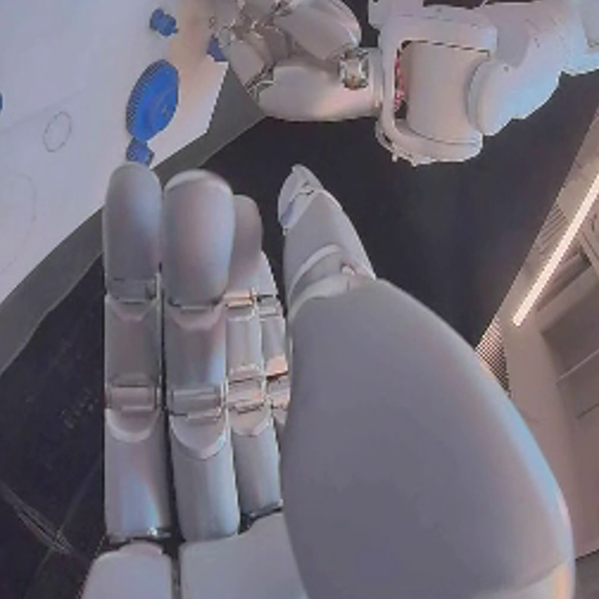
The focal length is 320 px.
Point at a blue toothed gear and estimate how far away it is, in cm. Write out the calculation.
Location: (153, 105)
Endpoints: (141, 138), (166, 63)
Size in pixels = √((166 - 141)² + (138 - 63)²) = 79 px
Physical size ≈ 5.6 cm
Depth = focal length · physical size / size in pixels = 320 · 5.6 / 79 = 22.7 cm
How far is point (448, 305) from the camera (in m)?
1.332
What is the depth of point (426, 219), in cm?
120.5
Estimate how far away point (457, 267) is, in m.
1.276
